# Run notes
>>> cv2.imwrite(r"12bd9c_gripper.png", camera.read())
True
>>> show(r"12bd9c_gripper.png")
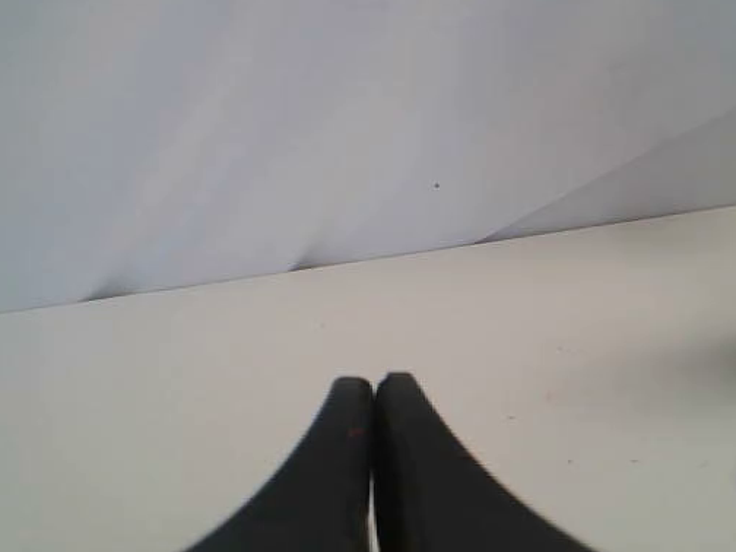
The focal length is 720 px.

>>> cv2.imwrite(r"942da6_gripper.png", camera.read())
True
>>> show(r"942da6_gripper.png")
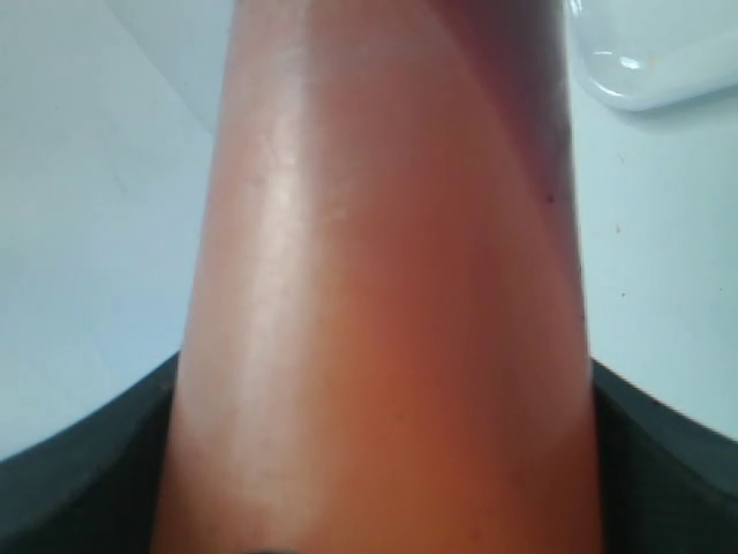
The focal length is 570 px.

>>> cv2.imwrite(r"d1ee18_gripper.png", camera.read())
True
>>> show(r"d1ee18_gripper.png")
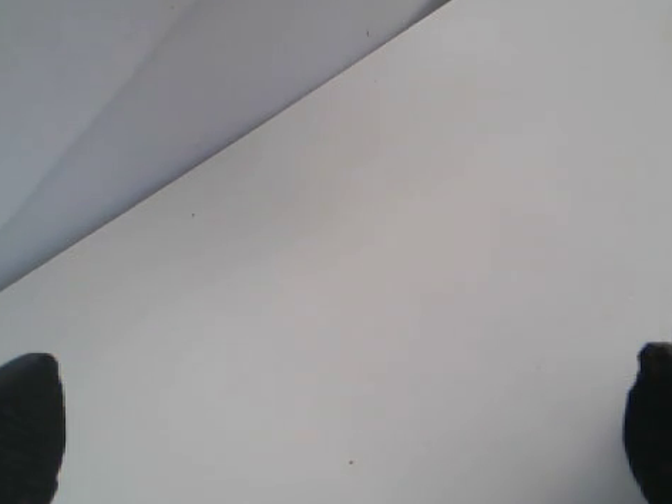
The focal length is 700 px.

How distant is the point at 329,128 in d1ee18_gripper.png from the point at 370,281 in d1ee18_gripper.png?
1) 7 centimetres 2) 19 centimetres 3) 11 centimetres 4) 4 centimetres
3) 11 centimetres
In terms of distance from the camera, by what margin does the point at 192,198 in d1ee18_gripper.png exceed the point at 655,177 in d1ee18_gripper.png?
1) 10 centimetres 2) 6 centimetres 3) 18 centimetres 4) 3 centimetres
2) 6 centimetres
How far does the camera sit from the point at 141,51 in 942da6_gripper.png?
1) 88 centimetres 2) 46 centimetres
2) 46 centimetres
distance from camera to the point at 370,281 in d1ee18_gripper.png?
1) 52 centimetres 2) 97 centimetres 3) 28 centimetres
3) 28 centimetres
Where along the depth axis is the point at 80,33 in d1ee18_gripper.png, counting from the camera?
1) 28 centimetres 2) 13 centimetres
1) 28 centimetres
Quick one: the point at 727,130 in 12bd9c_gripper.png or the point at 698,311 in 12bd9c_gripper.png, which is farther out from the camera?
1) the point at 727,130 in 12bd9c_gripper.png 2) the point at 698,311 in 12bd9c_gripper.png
1) the point at 727,130 in 12bd9c_gripper.png
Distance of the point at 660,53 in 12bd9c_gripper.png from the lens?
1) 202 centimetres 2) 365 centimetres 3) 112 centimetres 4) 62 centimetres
4) 62 centimetres
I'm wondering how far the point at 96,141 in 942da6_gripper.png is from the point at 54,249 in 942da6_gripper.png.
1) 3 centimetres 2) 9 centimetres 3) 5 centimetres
2) 9 centimetres
